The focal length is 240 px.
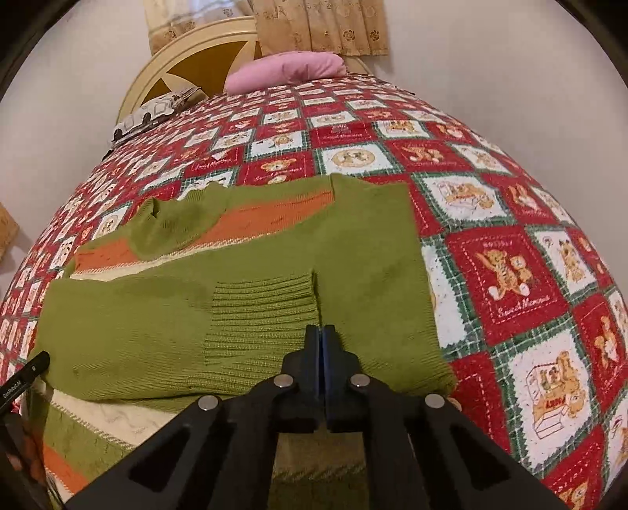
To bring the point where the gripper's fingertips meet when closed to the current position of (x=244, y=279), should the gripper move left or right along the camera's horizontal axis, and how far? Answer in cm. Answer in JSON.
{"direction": "left", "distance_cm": 4.6}

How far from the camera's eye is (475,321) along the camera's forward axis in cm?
12.0

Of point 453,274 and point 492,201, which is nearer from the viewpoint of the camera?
point 453,274

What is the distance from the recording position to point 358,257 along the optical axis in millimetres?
145

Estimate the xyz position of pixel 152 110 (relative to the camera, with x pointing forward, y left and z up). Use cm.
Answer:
(85.8, 87.6, 86.5)

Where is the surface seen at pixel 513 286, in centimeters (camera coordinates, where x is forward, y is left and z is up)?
(12.7, -13.8, -1.1)

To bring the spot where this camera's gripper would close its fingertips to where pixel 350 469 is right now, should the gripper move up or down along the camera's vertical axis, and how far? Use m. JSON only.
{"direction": "down", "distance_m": 0.052}

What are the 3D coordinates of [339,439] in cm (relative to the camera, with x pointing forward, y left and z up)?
(9.1, -1.1, -7.7)

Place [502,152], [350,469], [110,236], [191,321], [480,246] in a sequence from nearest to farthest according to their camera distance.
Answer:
[350,469] → [191,321] → [480,246] → [110,236] → [502,152]

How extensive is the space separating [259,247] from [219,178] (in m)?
0.172

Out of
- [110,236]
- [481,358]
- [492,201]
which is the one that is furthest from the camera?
[110,236]

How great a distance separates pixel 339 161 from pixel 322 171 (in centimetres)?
2.8

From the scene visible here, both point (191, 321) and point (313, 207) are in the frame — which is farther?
point (313, 207)

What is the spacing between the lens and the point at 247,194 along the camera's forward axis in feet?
0.725

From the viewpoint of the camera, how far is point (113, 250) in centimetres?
20.7

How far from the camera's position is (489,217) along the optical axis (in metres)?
0.171

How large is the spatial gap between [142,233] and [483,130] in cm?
169.0

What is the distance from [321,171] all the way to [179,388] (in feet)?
0.777

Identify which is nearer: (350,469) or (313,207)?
(350,469)

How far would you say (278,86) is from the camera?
798mm

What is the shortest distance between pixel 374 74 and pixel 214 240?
163.3 centimetres

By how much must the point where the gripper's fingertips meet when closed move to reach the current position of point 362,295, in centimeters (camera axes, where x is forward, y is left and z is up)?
(0.0, -2.4, 2.3)

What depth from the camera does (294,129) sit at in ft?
1.192

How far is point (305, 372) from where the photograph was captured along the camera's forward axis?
0.083 meters

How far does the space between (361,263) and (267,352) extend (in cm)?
7.3

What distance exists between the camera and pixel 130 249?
20.3 cm

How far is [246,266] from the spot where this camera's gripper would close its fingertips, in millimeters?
66
